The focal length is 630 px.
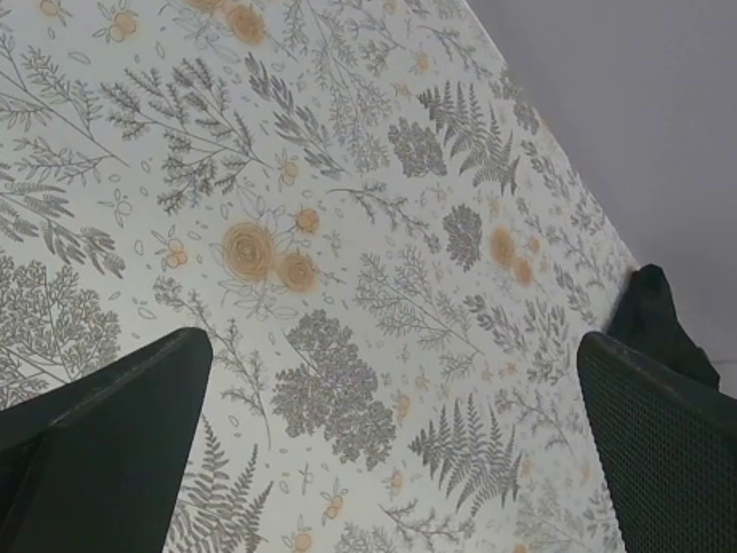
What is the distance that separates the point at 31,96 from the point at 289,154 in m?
0.17

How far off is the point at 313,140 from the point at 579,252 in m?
0.39

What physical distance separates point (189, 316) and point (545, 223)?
1.390ft

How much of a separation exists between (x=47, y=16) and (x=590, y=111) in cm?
55.2

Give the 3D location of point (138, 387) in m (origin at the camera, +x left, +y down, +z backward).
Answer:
(0.041, 0.020, -0.113)

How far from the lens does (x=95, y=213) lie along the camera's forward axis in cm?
35.5

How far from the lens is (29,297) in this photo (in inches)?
12.94

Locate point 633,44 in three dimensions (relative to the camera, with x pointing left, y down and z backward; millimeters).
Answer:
(-266, -233, -614)

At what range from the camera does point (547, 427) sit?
635mm

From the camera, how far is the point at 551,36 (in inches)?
25.33

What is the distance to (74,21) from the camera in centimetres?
35.8

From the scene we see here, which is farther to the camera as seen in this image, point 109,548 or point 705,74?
point 705,74

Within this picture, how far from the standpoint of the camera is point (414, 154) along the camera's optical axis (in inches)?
21.32

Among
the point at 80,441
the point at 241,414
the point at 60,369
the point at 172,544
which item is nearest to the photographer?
the point at 80,441

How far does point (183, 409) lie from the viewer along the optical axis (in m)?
0.14

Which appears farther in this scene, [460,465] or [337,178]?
[460,465]

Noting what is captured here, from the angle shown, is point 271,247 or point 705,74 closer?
point 271,247

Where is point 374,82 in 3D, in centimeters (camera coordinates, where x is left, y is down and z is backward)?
(-0.5, -16.0, -51.8)

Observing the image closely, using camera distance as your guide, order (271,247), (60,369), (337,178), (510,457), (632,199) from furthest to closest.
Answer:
(632,199), (510,457), (337,178), (271,247), (60,369)

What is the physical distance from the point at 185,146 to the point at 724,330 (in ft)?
2.73

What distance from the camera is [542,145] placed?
68.9cm

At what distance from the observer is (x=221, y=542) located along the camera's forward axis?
38.5 cm

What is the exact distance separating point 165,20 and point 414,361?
307 mm
